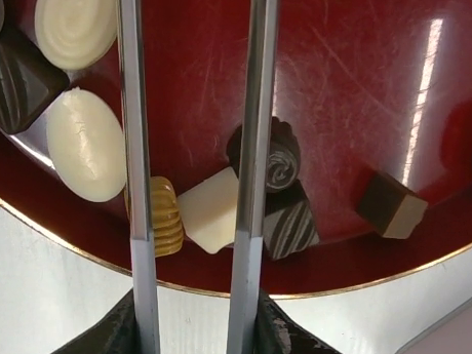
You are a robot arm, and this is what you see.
If the light brown block @ (390, 207) and the cream swirl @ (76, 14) were both pushed leftward across the camera's view, which of the cream swirl or the light brown block @ (390, 207) would be in the lead?
1: the light brown block
2: the cream swirl
2: the cream swirl
Which of the cream swirl or the light brown block @ (390, 207) would a right-to-left scan of the image pass over first?
1: the light brown block
2: the cream swirl
1: the light brown block
